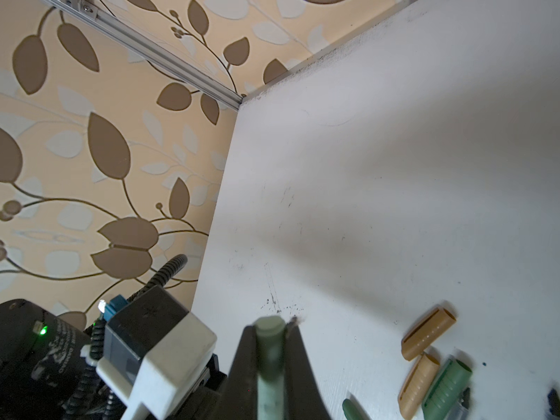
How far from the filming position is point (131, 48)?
1.863 feet

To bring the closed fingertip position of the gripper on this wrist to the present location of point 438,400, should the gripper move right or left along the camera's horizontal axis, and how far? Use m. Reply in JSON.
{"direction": "right", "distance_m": 0.138}

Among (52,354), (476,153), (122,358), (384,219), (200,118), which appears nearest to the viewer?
(122,358)

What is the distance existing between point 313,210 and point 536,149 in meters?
0.241

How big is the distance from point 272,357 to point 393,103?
1.074ft

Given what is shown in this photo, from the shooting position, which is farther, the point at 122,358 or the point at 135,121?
the point at 135,121

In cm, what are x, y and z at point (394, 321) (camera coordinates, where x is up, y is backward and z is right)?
(-11.0, -25.6, 12.0)

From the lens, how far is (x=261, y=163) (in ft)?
1.733

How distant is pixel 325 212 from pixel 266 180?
18.1 centimetres

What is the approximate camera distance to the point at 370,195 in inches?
12.14

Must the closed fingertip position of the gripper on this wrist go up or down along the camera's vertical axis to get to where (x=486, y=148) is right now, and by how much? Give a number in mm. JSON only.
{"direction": "up", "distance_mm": 102}

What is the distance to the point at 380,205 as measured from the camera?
29.5 centimetres

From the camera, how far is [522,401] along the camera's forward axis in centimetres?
18.2

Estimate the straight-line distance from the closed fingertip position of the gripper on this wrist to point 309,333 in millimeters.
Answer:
267

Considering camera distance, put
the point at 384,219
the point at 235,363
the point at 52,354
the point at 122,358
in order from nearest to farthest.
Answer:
the point at 235,363, the point at 122,358, the point at 52,354, the point at 384,219

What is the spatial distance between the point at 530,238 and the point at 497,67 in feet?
0.516

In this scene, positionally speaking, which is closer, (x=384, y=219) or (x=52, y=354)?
(x=52, y=354)

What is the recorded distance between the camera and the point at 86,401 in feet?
0.501

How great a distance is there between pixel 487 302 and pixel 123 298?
0.895ft

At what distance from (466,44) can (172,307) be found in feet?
1.201

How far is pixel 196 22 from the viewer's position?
484mm

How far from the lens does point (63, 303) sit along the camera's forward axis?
1.723 feet

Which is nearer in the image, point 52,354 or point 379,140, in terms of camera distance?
point 52,354

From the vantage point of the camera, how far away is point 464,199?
23.3cm

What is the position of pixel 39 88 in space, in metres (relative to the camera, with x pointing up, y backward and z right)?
(0.243, -0.474, -0.515)

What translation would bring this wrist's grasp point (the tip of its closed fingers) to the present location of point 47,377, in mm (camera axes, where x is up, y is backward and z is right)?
(-47, -44, -136)

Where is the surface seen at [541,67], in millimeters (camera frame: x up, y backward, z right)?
(117, -212, 227)
